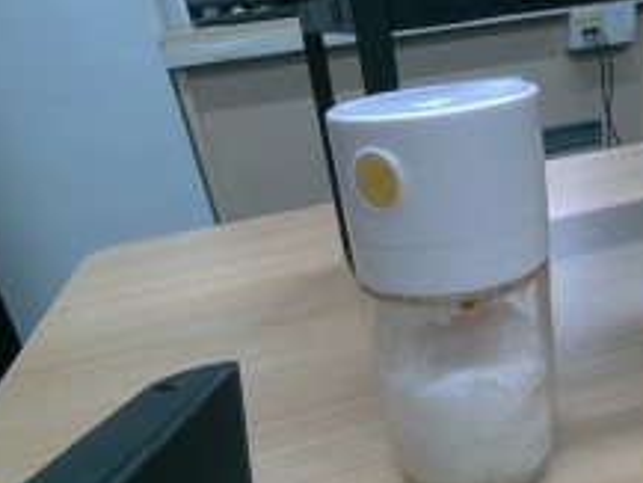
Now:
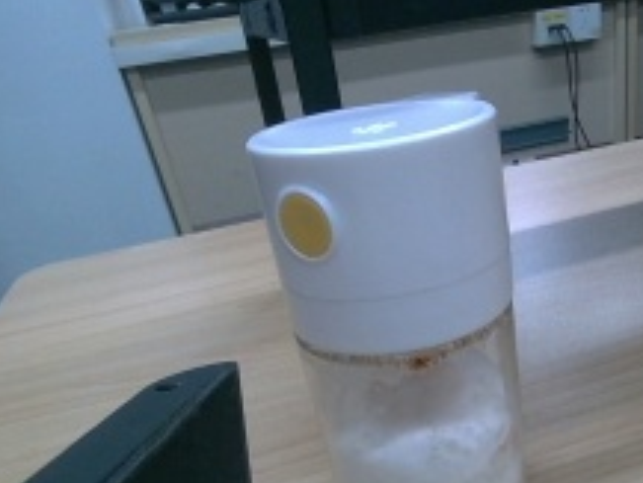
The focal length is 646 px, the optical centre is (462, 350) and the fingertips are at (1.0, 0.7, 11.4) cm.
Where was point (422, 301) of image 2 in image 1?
[472, 249]
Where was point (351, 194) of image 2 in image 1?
[417, 154]
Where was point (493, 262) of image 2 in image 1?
[535, 218]
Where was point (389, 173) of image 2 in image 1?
[449, 137]
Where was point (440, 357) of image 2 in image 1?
[485, 300]
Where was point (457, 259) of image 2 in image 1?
[503, 213]
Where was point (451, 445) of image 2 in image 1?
[492, 384]
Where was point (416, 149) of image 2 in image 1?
[471, 117]
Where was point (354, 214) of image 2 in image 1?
[418, 171]
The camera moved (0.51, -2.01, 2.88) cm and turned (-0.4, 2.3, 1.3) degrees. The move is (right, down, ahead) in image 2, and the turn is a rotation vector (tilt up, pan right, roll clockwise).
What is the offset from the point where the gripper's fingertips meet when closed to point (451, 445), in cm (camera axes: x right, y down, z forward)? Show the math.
In image 1: (492, 384)
Lens distortion: small
Without the rotation = (492, 384) rotated by (0.4, -2.3, -1.3) degrees = (467, 379)
Parallax in y = 379 − 445 = -66 px
Pixels from centre = 379 − 350 = 29 px
Depth = (focal length × move down − pixels from centre × move ahead) ÷ parallax = (646 × (-2.01) − 29 × 2.88) ÷ (-66) = (-1298.46 − 83.52) ÷ (-66) = -1381.98 ÷ (-66) = 20.9 cm
Right of the camera = (x − centre x) × depth ÷ focal length = (451 − 462) × 20.9 ÷ 646 = -0.4 cm
Down from the camera = (y − centre y) × depth ÷ focal length = (445 − 350) × 20.9 ÷ 646 = 3.1 cm
From the fingertips = (right, down, depth) − fingertips = (-0.4, 3.1, 20.9) − (1.0, 0.7, 11.4) = (-1.4, 2.4, 9.5) cm
Between the fingers? no
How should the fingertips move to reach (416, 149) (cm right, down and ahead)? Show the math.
In image 1: (471, 117)
Lens distortion: small
Without the rotation = (471, 117) rotated by (0.4, -2.3, -1.3) degrees = (440, 112)
Parallax in y = 112 − 149 = -37 px
Pixels from centre = 112 − 350 = -238 px
Depth = (focal length × move down − pixels from centre × move ahead) ÷ parallax = (646 × (-2.01) − (-238) × 2.88) ÷ (-37) = (-1298.46 − (-685.44)) ÷ (-37) = -613.02 ÷ (-37) = 16.6 cm
Right of the camera = (x − centre x) × depth ÷ focal length = (416 − 462) × 16.6 ÷ 646 = -1.2 cm
Down from the camera = (y − centre y) × depth ÷ focal length = (149 − 350) × 16.6 ÷ 646 = -5.2 cm
From the fingertips = (right, down, depth) − fingertips = (-1.2, -5.2, 16.6) − (1.0, 0.7, 11.4) = (-2.2, -5.9, 5.2) cm
Between the fingers? no
